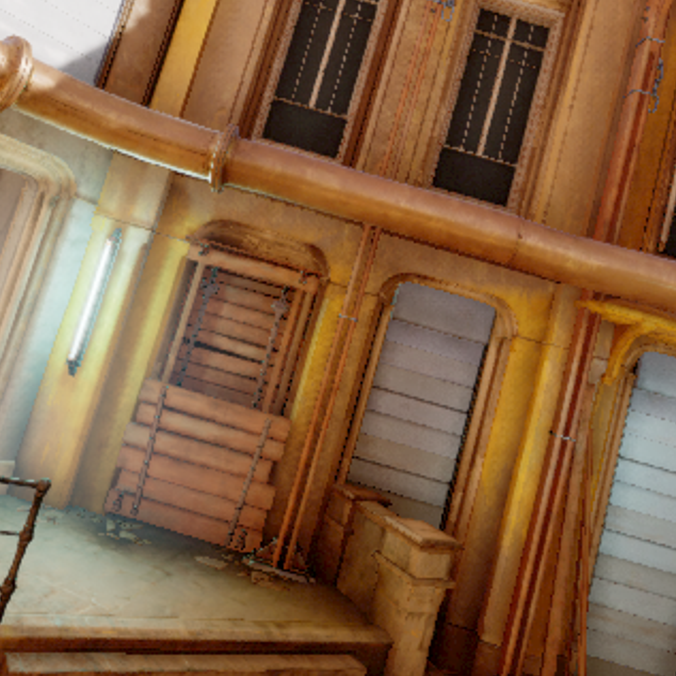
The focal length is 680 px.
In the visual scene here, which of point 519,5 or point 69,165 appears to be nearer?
point 69,165

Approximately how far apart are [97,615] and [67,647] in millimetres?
396

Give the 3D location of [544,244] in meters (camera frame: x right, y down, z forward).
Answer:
(2.09, -0.99, 6.90)

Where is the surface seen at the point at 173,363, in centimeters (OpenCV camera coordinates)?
(-187, 24, 782)

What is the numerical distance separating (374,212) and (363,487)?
3270 millimetres

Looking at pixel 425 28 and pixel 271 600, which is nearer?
pixel 271 600

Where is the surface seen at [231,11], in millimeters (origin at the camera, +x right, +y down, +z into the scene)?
(-1312, -4014, 7821)

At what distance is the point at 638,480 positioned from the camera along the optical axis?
8.41 meters

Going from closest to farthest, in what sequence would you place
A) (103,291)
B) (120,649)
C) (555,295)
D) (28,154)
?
(120,649) → (28,154) → (103,291) → (555,295)

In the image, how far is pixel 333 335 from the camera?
26.0 ft

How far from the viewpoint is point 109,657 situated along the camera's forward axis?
5368mm

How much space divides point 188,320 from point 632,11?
6645 mm

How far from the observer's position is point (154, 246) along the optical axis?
7.78 meters

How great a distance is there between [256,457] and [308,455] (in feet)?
1.88

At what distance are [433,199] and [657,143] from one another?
341 cm

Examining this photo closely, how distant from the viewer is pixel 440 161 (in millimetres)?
8460

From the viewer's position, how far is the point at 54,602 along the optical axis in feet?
18.5

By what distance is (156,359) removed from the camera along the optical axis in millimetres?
7919

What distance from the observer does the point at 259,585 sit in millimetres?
7234

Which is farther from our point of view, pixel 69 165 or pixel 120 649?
pixel 69 165

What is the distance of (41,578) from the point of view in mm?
5942

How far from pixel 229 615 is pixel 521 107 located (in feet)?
21.8

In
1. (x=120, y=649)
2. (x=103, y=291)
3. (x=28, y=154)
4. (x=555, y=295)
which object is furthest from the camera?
(x=555, y=295)
